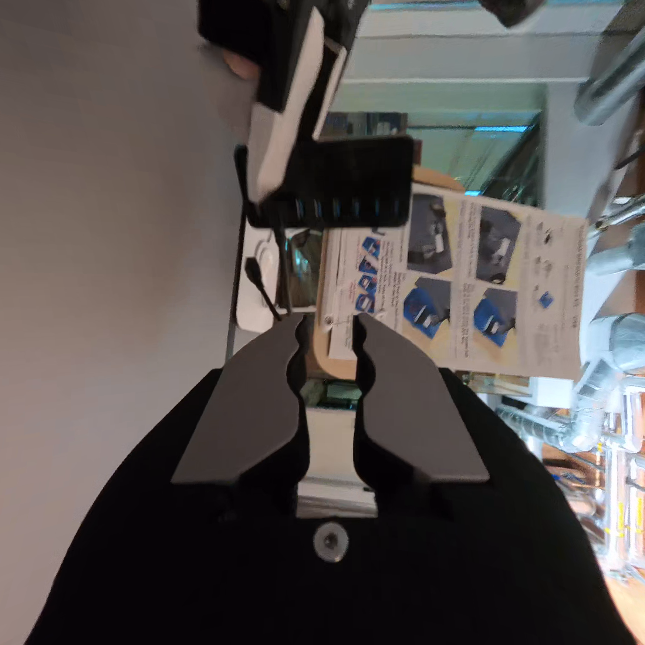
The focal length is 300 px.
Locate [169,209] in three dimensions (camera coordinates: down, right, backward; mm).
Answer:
(-104, -140, -289)

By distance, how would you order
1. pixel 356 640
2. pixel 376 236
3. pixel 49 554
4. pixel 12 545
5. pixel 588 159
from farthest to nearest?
pixel 588 159, pixel 376 236, pixel 49 554, pixel 12 545, pixel 356 640

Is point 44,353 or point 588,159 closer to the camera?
point 44,353

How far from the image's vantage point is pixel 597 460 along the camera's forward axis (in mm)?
2727

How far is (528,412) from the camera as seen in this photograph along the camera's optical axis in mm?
3001

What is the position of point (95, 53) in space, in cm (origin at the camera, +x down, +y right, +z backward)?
(-17.5, -14.7, -20.9)

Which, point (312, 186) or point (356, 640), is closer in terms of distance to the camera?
point (356, 640)

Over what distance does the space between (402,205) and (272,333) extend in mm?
119

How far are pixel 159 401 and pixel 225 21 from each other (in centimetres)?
28.1

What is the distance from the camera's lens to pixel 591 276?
248.0 cm

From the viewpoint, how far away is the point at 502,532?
0.05m

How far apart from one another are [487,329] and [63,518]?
0.52 meters

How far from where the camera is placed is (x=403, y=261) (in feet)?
1.48

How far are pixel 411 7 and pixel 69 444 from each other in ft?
12.21

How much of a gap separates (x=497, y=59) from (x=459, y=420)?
3.81 m

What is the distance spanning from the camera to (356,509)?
404.5 cm

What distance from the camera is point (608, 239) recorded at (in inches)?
98.36

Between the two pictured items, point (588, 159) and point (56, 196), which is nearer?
point (56, 196)

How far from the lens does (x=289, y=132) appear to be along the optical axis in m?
0.16

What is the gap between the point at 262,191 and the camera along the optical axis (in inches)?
7.21

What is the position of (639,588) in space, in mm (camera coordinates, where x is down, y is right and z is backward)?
(1943, 2319, -1987)

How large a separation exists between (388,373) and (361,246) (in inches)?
14.51

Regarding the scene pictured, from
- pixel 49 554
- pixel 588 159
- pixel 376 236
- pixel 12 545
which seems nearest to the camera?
pixel 12 545
